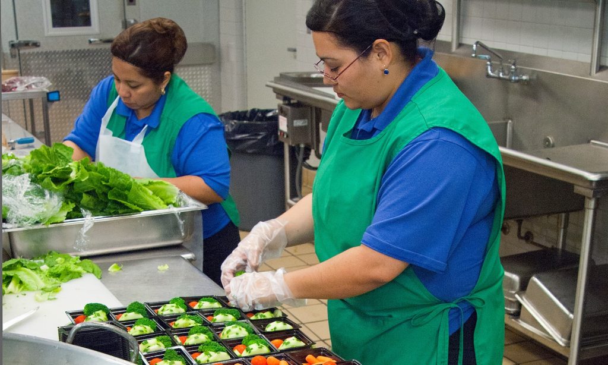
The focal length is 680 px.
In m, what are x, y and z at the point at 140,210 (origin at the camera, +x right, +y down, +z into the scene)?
(-0.52, 0.09, 2.18)

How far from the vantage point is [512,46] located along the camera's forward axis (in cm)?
404

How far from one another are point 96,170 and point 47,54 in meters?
4.92

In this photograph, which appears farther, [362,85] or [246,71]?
[246,71]

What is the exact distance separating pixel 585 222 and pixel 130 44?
6.21 feet

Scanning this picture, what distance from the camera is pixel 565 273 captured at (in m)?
3.24

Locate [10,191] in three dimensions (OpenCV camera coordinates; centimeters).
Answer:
(-90, 3, 209)

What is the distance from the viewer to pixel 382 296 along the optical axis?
1.59 m

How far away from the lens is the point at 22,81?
16.6 ft

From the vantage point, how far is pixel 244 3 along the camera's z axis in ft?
23.0

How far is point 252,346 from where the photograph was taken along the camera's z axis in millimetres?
1447

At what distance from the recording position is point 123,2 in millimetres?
6730

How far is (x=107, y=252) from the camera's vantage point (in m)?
2.18

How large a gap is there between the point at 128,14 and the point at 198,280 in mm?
5320

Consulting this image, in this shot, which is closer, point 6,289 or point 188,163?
point 6,289

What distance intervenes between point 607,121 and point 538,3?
2.86 ft

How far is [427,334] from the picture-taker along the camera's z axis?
5.21ft

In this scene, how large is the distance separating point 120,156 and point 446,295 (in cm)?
148

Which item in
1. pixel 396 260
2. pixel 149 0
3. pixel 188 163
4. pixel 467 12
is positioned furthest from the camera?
pixel 149 0

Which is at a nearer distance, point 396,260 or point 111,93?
point 396,260

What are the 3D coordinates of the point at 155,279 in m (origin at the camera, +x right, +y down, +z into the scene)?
(-0.44, 0.29, 2.04)

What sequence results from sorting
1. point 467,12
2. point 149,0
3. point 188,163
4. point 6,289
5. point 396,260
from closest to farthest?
point 396,260 < point 6,289 < point 188,163 < point 467,12 < point 149,0

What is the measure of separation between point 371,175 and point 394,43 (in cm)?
29
